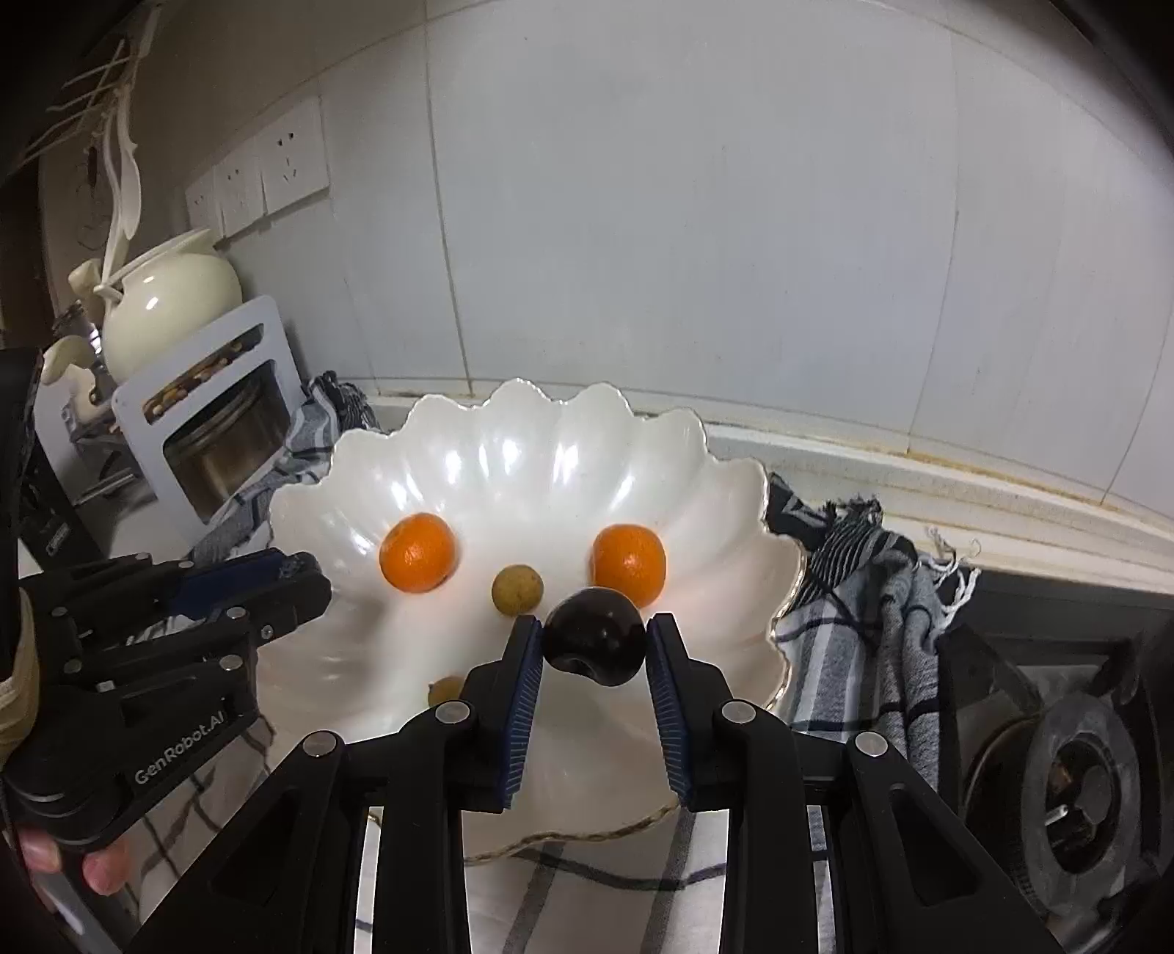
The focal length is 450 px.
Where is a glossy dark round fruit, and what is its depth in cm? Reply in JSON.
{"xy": [596, 646], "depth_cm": 10.7}
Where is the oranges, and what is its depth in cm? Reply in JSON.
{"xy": [419, 552], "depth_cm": 23.0}
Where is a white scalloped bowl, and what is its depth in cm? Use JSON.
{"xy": [514, 456], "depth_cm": 30.3}
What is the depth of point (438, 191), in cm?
24.3
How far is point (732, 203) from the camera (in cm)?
20.9
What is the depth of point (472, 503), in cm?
29.4
